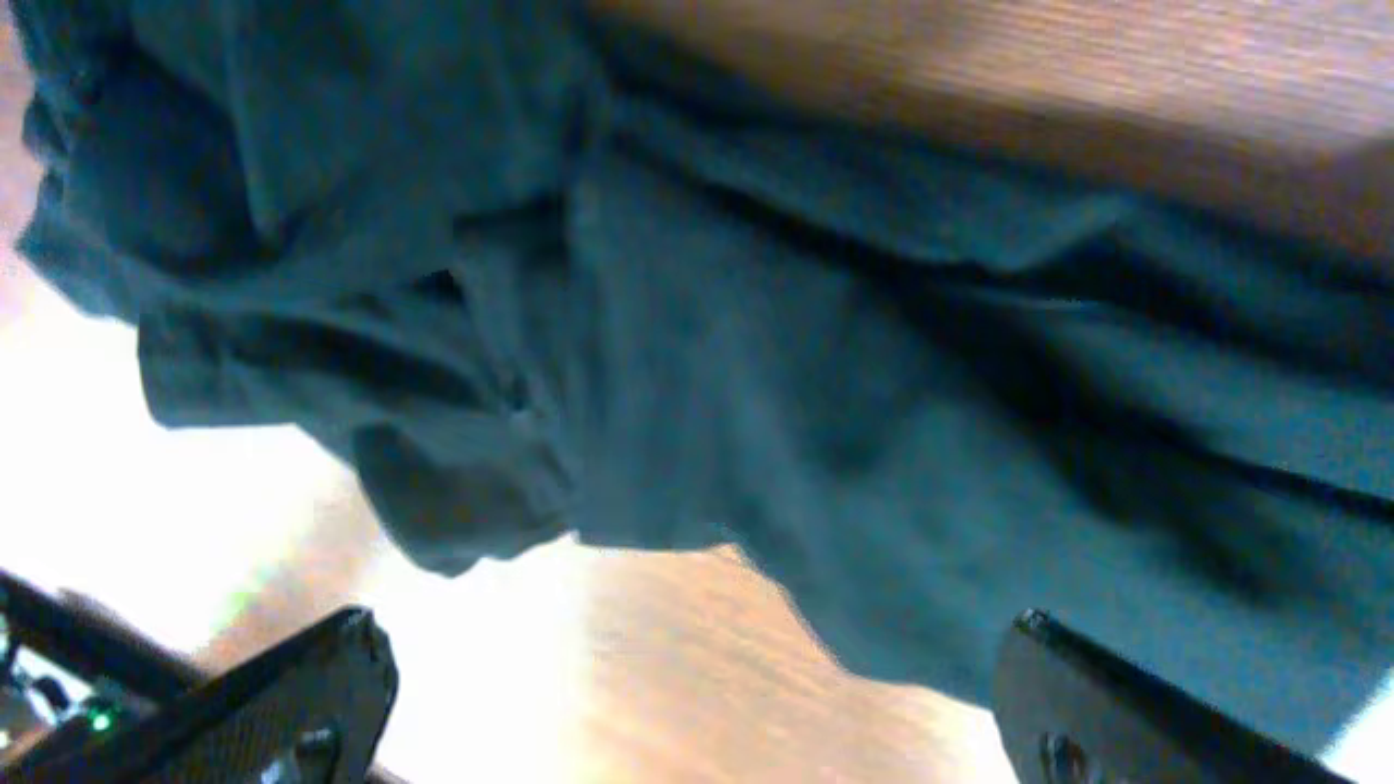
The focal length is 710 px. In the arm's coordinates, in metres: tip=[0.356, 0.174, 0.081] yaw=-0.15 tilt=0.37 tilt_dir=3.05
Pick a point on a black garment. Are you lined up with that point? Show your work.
Black garment: at (665, 316)
Going straight down, the gripper lands at: (785, 466)
Error right in the picture ≈ -0.028 m
Error up in the picture ≈ 0.024 m
Picture right, in the arm's axes = (cos(yaw), sin(yaw)) = (cos(-0.15), sin(-0.15)) = (0.989, -0.149)
Picture up, in the arm's axes = (-sin(yaw), cos(yaw)) = (0.149, 0.989)
Move = error right × picture right + error up × picture up = -0.028 × (0.989, -0.149) + 0.024 × (0.149, 0.989) = (-0.024, 0.028) m
New position = tip + move = (0.356, 0.174) + (-0.024, 0.028) = (0.332, 0.202) m
Length of the move = √((-0.024)² + 0.028²) = 0.037 m
Lined up (within 0.02 m)? 0.037 ≥ 0.02, so no
